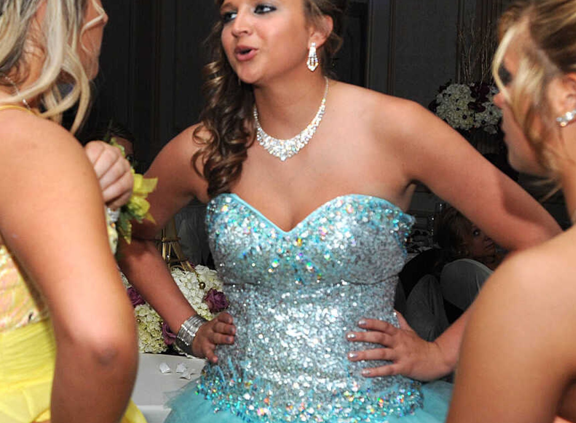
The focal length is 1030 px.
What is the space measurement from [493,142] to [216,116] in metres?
4.60

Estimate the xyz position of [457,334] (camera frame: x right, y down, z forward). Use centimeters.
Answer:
(36, 27, 222)

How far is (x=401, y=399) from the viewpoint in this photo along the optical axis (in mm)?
2115

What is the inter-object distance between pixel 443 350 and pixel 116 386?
1100 millimetres

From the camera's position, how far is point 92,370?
1206 mm

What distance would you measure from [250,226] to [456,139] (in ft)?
1.50

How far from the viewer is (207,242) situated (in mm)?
6865

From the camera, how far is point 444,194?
215 centimetres

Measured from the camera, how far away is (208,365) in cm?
228

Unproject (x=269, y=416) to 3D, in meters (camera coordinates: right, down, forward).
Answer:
(-0.04, 0.42, 2.09)

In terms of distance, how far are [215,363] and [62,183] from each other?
107 cm

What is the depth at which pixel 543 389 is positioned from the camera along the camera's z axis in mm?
1023

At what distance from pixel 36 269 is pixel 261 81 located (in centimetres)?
104

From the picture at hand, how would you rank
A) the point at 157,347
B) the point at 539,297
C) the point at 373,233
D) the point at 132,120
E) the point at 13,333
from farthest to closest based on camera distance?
the point at 132,120
the point at 157,347
the point at 373,233
the point at 13,333
the point at 539,297

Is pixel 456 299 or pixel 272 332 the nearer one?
pixel 272 332

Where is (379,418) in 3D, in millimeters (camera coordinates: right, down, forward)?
(183, 417, 2070)

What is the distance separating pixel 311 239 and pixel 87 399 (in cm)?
90

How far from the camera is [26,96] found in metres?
1.39

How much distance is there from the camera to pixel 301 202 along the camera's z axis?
2.14m

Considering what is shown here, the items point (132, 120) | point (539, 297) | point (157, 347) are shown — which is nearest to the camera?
point (539, 297)

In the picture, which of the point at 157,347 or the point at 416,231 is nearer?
the point at 157,347

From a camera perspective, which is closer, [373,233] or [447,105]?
[373,233]

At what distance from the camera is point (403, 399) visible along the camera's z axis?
6.95ft
